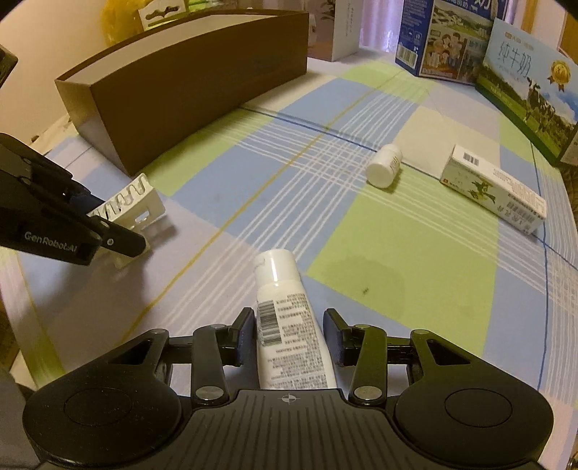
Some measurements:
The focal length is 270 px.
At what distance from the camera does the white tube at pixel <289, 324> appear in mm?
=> 125
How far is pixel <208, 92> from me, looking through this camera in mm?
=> 270
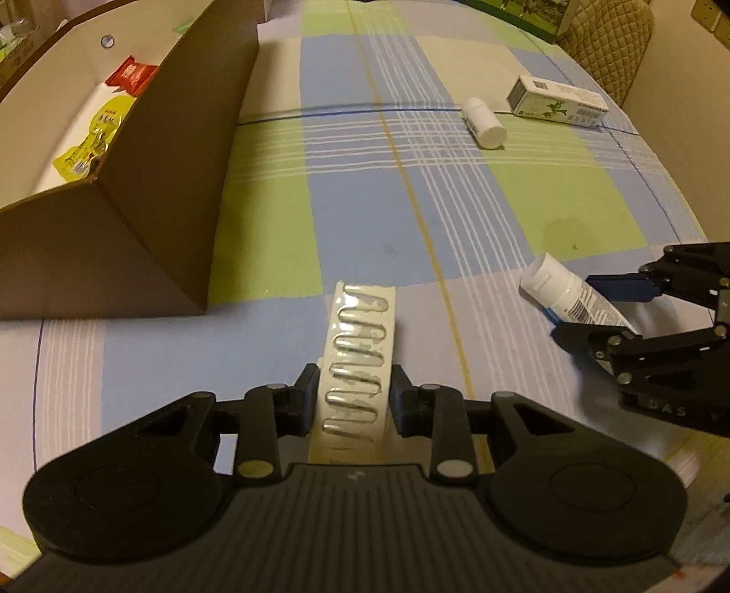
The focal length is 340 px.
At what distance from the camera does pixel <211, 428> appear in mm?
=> 81
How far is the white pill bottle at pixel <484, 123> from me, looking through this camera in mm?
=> 242
